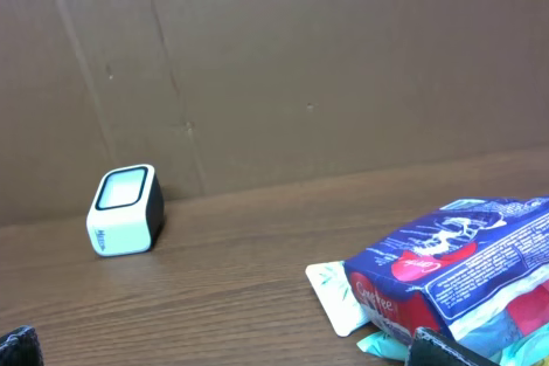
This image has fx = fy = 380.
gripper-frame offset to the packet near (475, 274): 133 mm right; 42 mm down; 95 mm forward
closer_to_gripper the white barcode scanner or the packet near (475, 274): the packet
